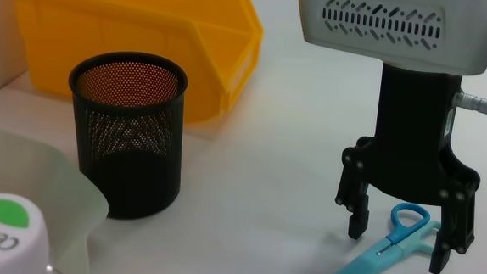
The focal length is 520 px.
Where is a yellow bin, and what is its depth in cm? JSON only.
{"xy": [126, 23], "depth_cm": 45.2}
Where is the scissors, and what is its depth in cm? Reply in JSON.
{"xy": [382, 250], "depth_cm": 39.4}
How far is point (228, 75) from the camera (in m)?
0.484
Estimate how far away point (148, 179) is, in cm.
38.5
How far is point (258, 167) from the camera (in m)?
0.472
